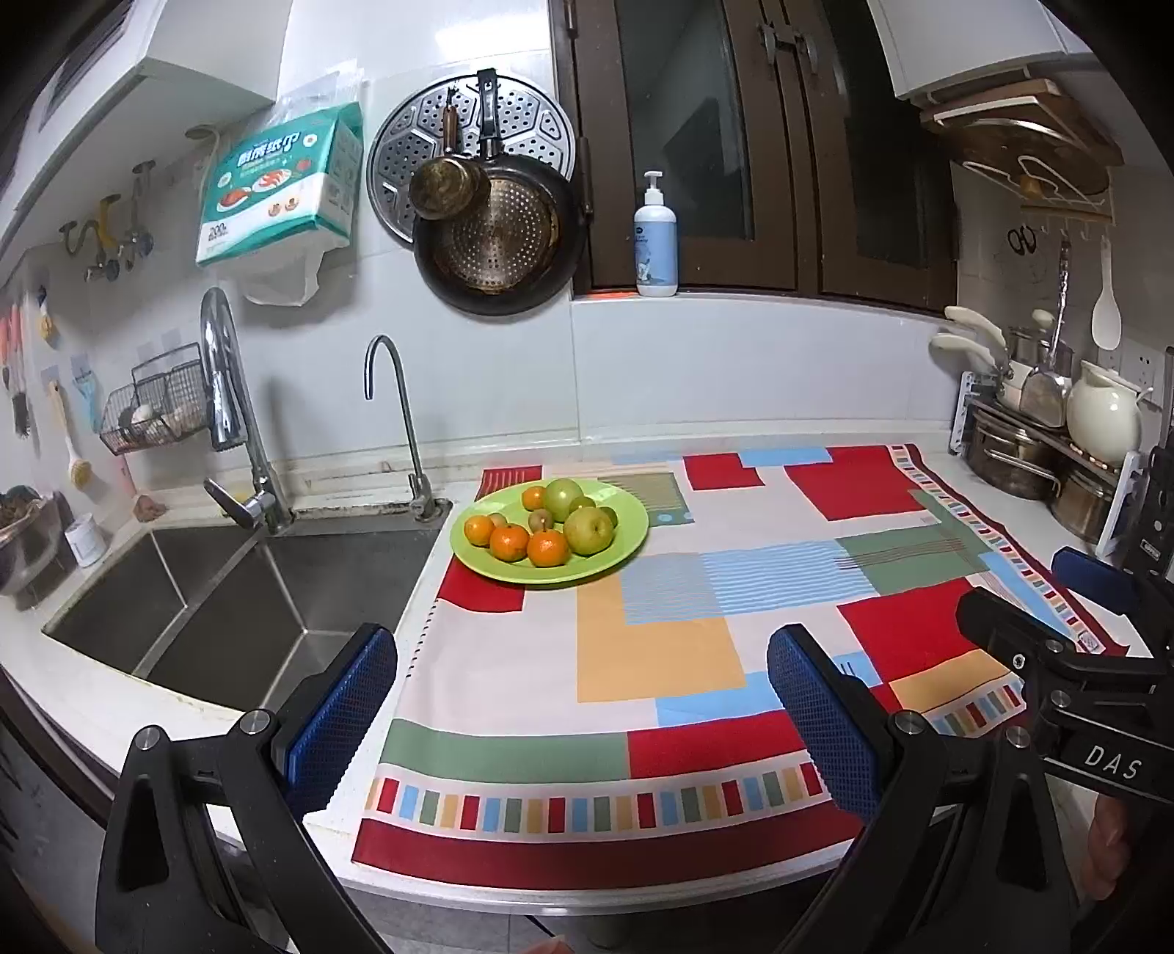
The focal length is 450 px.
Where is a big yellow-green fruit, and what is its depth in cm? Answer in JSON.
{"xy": [560, 492], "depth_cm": 51.0}
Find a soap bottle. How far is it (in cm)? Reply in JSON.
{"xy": [654, 216], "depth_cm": 52.2}
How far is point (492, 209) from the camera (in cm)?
47.0
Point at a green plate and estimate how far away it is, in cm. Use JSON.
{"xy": [507, 501], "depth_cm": 56.3}
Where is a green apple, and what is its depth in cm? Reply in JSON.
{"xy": [588, 531], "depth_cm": 44.3}
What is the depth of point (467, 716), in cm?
29.1
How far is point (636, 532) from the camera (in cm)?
47.7
